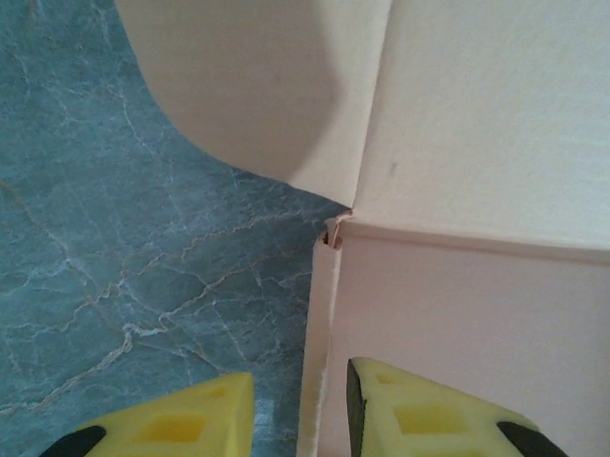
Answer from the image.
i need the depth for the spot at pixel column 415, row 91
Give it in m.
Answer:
Around 0.118 meters
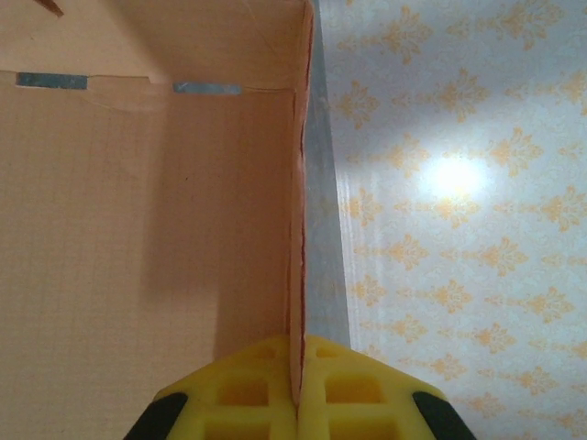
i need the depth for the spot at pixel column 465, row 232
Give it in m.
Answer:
Around 0.481 meters
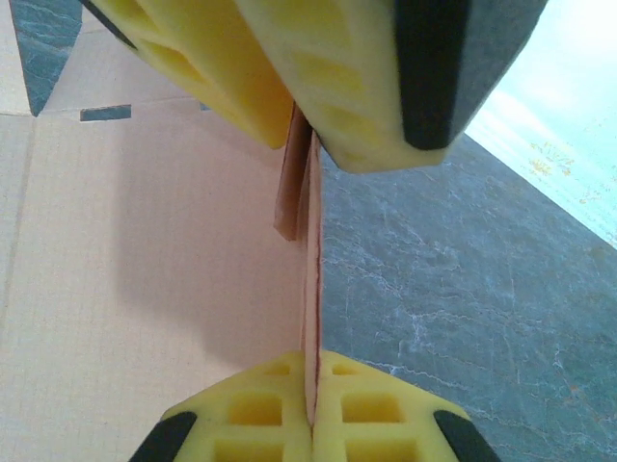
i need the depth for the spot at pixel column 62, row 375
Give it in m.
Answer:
Around 0.135 meters
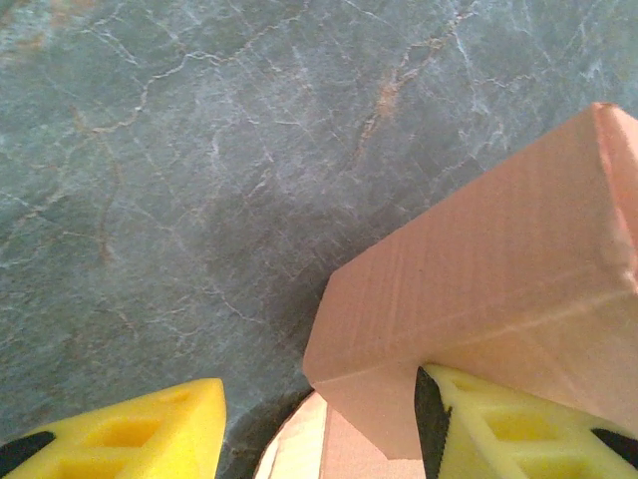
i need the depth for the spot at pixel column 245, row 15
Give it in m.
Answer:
Around 0.133 meters
